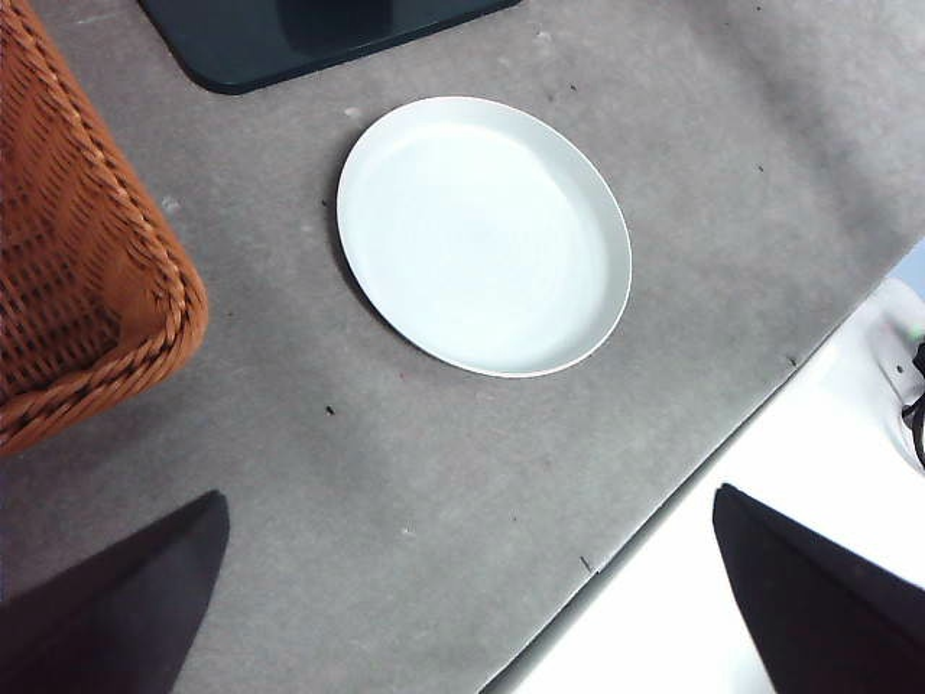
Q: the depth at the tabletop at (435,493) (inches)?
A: roughly 13.5 in
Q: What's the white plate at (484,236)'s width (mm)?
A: roughly 188 mm
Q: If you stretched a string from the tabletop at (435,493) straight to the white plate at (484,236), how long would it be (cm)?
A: roughly 16.1 cm
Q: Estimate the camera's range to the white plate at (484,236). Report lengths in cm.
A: roughly 40.6 cm
